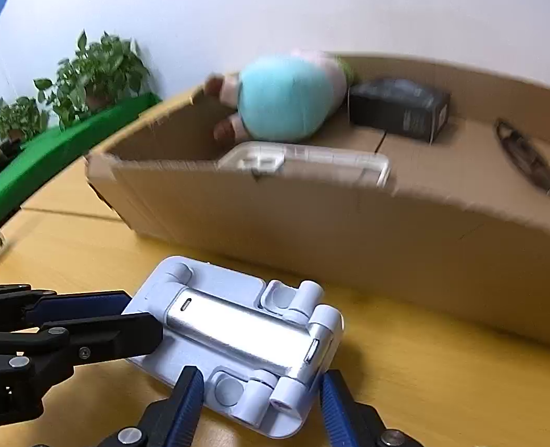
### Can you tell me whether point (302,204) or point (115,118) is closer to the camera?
Point (302,204)

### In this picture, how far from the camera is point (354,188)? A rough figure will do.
12 centimeters

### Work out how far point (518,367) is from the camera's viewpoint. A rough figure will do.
12 centimeters

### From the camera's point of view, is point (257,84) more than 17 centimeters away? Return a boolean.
True

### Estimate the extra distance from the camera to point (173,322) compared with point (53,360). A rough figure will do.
5 centimeters

